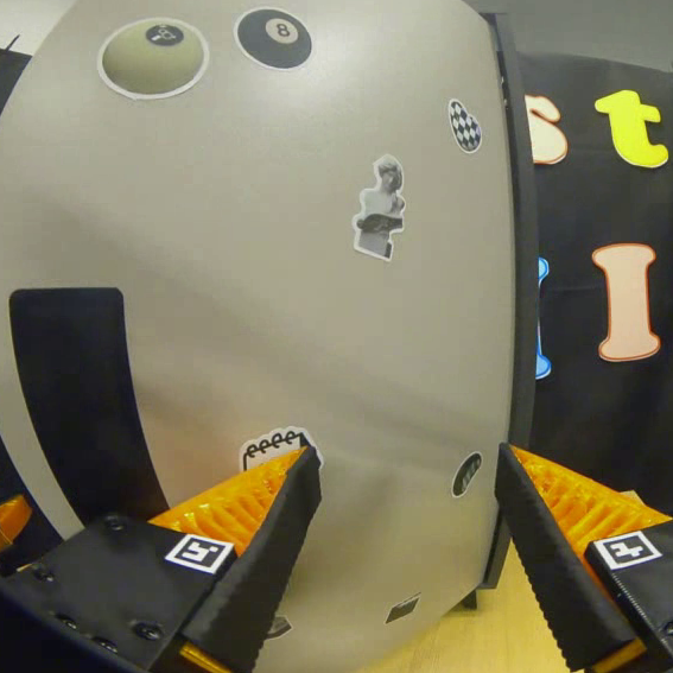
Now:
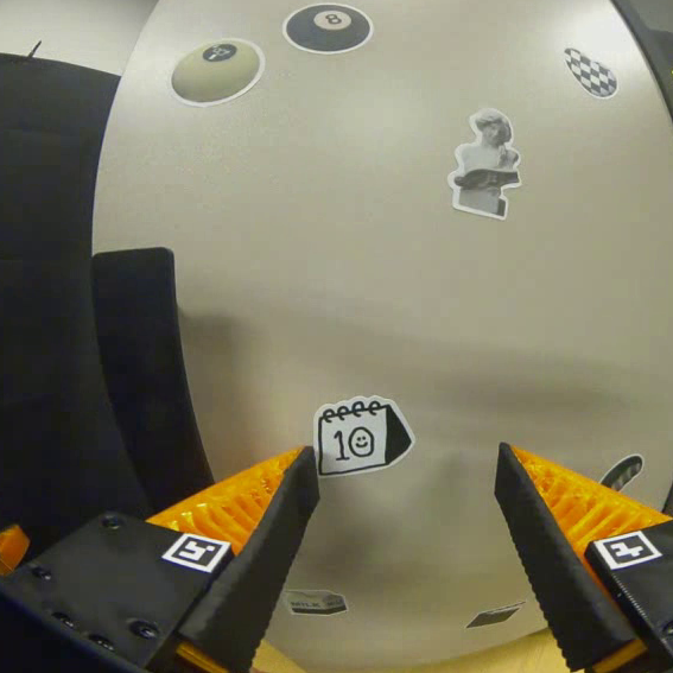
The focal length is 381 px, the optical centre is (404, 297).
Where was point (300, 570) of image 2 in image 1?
hidden
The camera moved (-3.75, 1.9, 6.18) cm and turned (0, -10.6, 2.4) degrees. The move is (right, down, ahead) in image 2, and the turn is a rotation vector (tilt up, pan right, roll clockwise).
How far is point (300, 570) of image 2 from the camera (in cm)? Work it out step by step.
In image 1: hidden, so can't triangulate
Depth ≈ 14.3 cm
